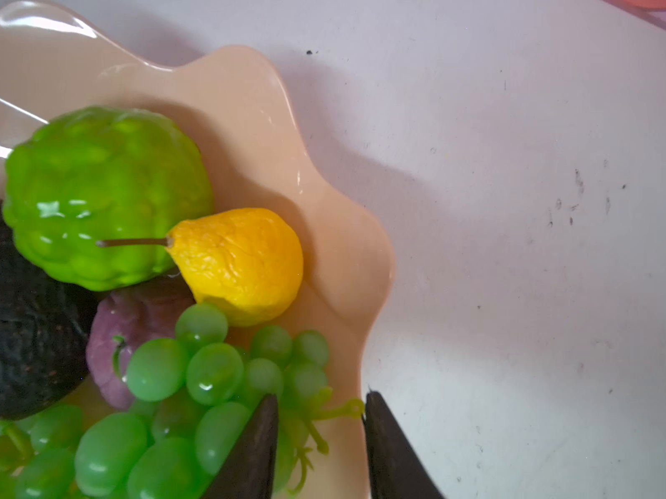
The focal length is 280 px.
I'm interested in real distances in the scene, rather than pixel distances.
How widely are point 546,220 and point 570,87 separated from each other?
0.106 metres

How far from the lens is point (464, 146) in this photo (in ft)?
0.686

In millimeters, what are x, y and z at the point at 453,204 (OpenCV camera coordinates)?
(85, -30, 203)

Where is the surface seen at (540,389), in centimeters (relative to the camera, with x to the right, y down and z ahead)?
(14.0, 8.9, 19.5)

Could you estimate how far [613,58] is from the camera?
0.774 ft

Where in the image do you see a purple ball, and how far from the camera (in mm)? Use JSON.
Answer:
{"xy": [128, 329], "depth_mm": 111}

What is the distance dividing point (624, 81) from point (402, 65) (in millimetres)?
185

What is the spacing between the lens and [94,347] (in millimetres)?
115

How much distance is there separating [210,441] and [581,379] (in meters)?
0.241

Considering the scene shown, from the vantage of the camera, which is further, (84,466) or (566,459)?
(566,459)

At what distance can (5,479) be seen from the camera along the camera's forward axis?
0.113 metres

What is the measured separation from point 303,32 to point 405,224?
0.150 metres

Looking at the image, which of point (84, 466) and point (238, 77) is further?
point (238, 77)

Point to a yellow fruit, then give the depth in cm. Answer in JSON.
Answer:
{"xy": [240, 263], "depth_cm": 10.8}

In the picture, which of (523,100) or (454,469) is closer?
(454,469)

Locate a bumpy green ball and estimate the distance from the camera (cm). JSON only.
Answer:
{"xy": [102, 194], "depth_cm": 9.4}

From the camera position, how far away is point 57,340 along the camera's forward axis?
11.7 cm

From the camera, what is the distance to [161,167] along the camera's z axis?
0.351ft

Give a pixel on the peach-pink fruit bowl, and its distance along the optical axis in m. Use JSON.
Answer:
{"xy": [240, 86], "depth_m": 0.124}

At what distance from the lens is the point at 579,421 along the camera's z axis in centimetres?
19.6

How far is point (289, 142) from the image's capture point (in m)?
0.129
